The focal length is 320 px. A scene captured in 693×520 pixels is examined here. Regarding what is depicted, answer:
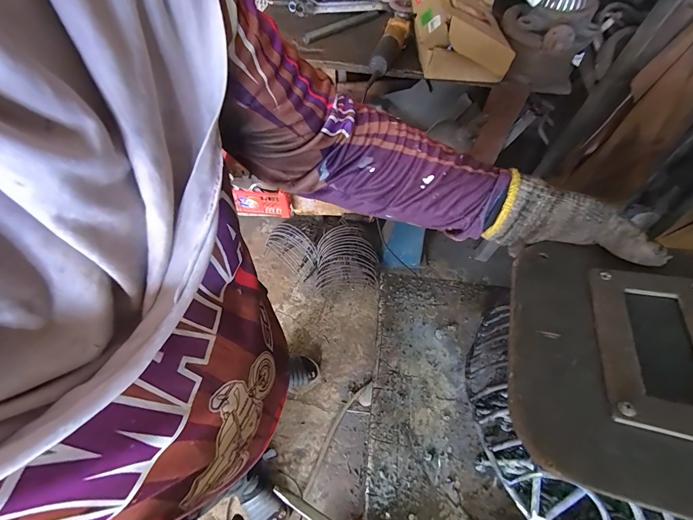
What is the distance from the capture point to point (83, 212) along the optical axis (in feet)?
0.453

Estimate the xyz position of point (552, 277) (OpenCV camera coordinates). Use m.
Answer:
(0.192, 0.016, 0.302)

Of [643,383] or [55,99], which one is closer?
[55,99]

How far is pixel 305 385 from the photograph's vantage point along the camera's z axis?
1189 mm

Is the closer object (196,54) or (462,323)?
(196,54)

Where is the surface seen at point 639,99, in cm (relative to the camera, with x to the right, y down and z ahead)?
(57.0, -31.1, 63.0)

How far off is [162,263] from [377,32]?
3.955ft

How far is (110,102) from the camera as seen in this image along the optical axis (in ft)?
0.456

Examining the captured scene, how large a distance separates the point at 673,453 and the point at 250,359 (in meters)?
0.298

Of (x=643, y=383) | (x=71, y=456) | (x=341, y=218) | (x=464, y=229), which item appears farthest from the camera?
(x=341, y=218)

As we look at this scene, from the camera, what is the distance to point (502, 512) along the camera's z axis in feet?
1.046

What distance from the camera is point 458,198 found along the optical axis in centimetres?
33.7

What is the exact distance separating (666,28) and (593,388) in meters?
0.807

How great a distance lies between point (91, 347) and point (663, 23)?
102.1 cm

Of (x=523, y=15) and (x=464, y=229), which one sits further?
(x=523, y=15)

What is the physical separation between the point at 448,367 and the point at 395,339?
0.224ft

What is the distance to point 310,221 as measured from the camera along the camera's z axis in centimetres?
149.7

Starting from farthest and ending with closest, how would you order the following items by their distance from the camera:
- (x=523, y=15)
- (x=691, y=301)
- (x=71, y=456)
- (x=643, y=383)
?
(x=523, y=15)
(x=691, y=301)
(x=643, y=383)
(x=71, y=456)

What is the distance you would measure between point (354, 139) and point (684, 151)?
3.262 ft

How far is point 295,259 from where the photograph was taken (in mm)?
1362

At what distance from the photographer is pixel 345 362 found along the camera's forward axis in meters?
1.243

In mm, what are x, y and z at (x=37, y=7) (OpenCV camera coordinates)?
(-117, -96, 123)

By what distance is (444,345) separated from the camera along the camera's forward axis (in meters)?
0.388
